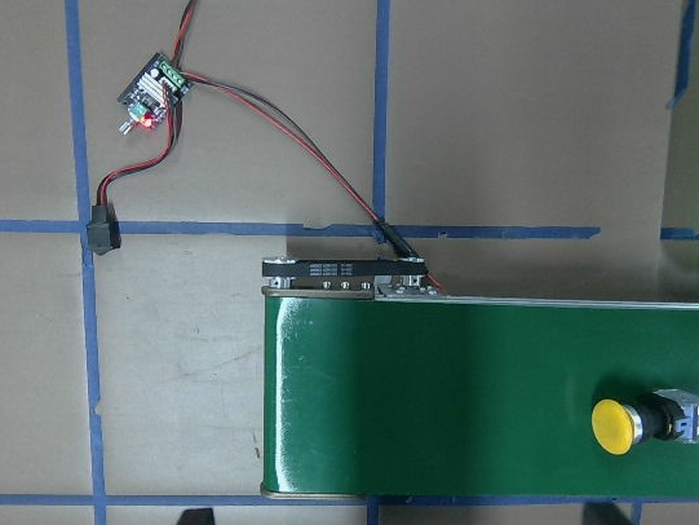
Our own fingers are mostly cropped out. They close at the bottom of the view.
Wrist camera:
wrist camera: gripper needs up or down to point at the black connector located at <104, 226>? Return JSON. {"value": "up"}
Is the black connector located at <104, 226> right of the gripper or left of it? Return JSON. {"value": "left"}
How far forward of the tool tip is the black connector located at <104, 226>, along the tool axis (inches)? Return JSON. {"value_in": 12.6}
